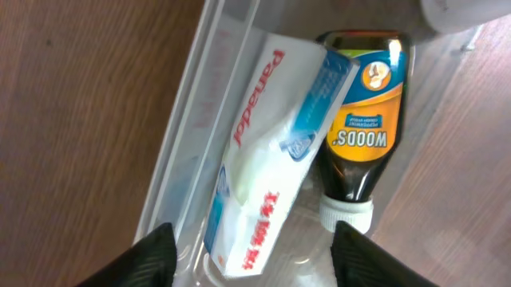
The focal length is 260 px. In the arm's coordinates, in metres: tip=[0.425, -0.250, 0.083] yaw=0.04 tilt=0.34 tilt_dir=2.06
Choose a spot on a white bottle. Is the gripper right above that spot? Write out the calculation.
White bottle: at (453, 15)
Spot straight below the gripper: (265, 200)
Offset right in the picture ≈ 0.093 m
Offset up in the picture ≈ 0.095 m
Picture right, in the arm's axes = (cos(yaw), sin(yaw)) = (cos(0.04), sin(0.04)) = (0.999, 0.040)
Picture up, in the arm's axes = (-sin(yaw), cos(yaw)) = (-0.040, 0.999)
Move = offset right × picture right + offset up × picture up = 0.093 × (0.999, 0.040) + 0.095 × (-0.040, 0.999) = (0.089, 0.099) m
New position = tip + move = (0.425, -0.250) + (0.089, 0.099) = (0.514, -0.151) m
Length of the move = √(0.089² + 0.099²) = 0.133 m
Lined up (within 0.02 m)? 0.133 ≥ 0.02, so no
